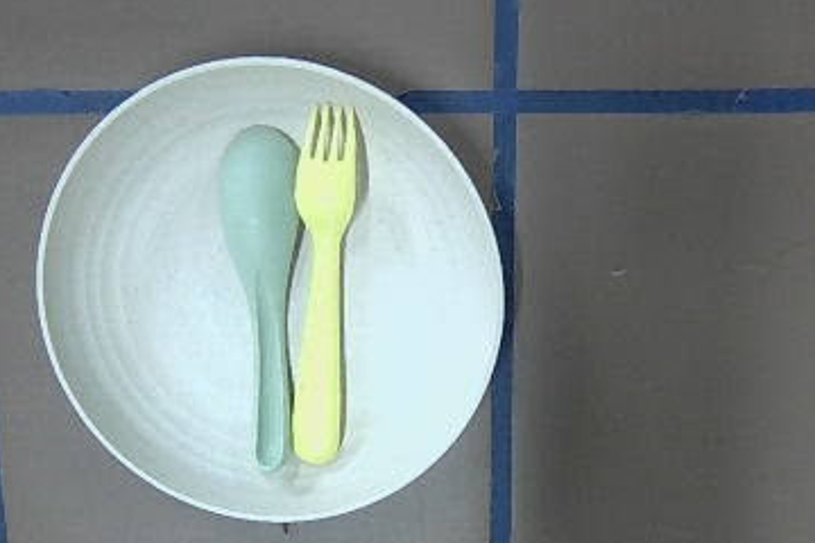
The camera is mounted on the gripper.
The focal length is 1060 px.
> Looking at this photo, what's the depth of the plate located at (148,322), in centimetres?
47.4 cm.
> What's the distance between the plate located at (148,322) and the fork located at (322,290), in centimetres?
8.3 cm.
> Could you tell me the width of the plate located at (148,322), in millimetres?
198 mm.
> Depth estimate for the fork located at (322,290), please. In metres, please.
0.459 m.
